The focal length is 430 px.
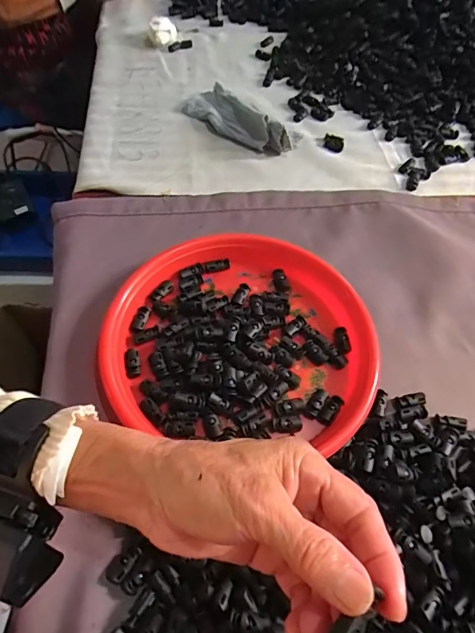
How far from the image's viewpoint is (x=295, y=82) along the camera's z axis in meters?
0.692

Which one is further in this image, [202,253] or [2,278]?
[2,278]

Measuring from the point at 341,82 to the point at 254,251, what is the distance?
393 millimetres

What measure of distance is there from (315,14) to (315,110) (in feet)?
0.776

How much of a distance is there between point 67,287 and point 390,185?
431mm

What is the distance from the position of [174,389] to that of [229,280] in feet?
0.471

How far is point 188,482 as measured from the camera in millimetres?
191

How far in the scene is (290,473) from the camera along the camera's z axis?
7.92 inches

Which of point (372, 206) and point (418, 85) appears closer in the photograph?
point (372, 206)

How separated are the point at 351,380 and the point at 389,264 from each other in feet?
0.524

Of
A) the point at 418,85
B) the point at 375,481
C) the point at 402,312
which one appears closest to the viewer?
the point at 375,481

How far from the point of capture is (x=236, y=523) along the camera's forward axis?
180mm

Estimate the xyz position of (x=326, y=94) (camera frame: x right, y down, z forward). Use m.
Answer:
(0.141, -0.352, 0.675)

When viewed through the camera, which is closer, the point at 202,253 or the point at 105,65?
the point at 202,253

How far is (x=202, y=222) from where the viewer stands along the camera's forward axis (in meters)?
0.524

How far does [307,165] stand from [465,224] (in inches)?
8.60

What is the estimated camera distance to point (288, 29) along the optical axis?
763 mm

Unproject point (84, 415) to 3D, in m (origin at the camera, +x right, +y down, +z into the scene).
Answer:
(-0.084, 0.055, 0.235)

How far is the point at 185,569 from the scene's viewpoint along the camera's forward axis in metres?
0.310

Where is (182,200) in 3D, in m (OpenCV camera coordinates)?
(-0.070, -0.147, 0.539)

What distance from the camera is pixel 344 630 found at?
0.164 metres

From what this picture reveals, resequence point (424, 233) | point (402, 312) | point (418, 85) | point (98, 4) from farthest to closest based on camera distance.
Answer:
1. point (98, 4)
2. point (418, 85)
3. point (424, 233)
4. point (402, 312)

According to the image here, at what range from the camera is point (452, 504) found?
333 mm
